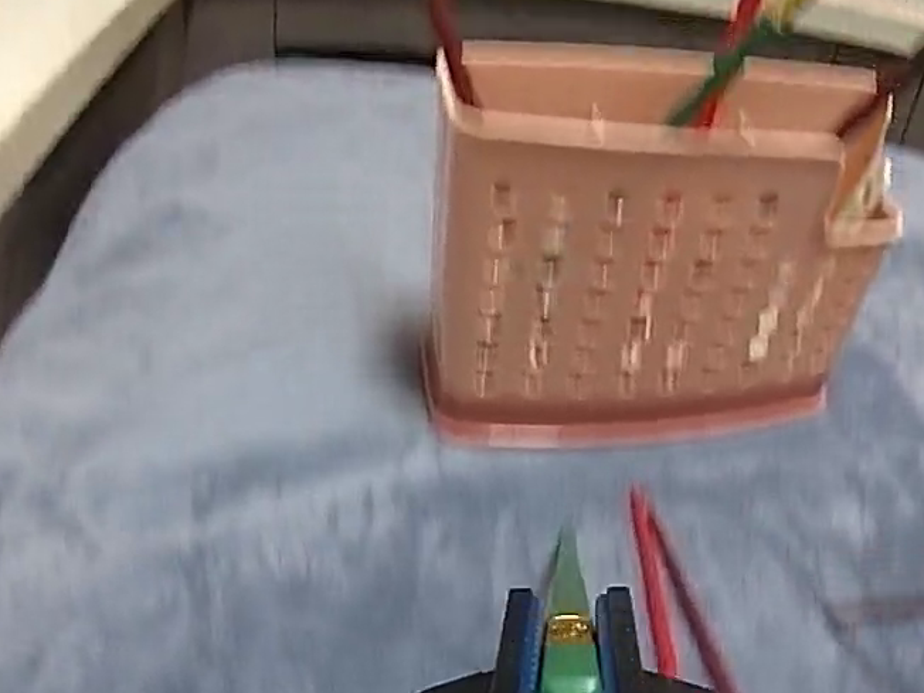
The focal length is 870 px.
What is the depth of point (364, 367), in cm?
37.9
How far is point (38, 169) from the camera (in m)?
0.458
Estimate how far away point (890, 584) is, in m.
0.327
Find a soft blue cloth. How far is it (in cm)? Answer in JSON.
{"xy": [177, 588], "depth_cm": 27.6}
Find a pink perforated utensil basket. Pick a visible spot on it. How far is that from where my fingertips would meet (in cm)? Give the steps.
Where the fingertips would meet: pixel (566, 611), depth ≈ 13.1 cm
Pink perforated utensil basket: pixel (634, 281), depth ≈ 31.4 cm
Ahead = object depth − fingertip depth = 31.4 − 13.1 = 18.3 cm
Right of the fingertips ≈ 2.4 cm
Down from the fingertips ≈ -7.2 cm
Distance = √(ahead² + right² + down²) = √(18.3² + 2.4² + (-7.2)²) = 19.8 cm
